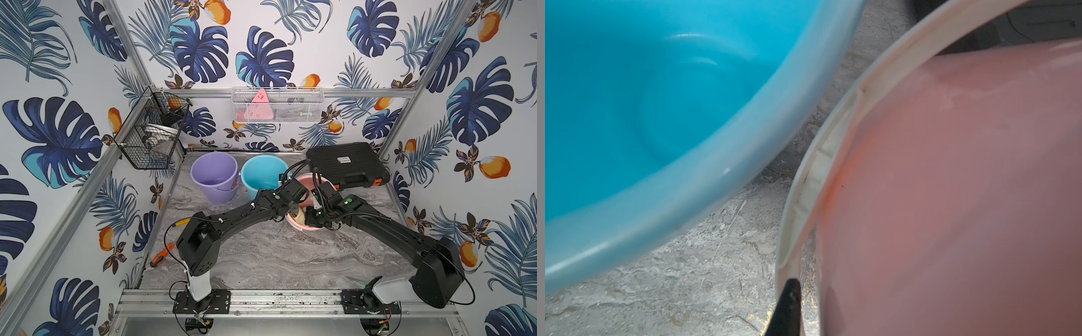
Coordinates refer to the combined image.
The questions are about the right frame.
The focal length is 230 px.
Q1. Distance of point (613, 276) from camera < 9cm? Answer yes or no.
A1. no

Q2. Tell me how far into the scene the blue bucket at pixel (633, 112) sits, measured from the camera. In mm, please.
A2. Around 199mm.

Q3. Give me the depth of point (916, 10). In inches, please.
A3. Estimated at 11.1in.

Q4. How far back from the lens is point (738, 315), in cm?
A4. Looks like 20.2cm.

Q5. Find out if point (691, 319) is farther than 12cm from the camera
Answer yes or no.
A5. yes

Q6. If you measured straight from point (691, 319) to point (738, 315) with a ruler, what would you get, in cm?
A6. Around 3.9cm, point to point.

